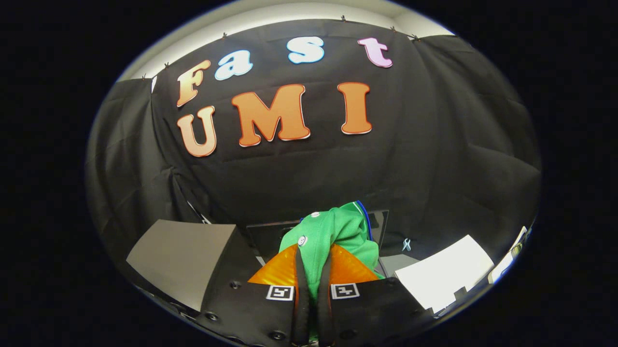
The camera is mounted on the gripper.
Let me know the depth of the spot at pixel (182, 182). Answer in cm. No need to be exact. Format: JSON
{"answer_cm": 91}
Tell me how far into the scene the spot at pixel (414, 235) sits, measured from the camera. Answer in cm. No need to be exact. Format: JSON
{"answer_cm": 105}
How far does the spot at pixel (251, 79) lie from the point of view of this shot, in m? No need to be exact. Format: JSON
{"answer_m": 0.65}
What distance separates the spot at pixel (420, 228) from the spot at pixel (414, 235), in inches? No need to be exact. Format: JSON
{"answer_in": 4}
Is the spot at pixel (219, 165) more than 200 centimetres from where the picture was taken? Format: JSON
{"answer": false}
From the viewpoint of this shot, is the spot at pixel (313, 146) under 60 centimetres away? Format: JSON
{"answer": false}
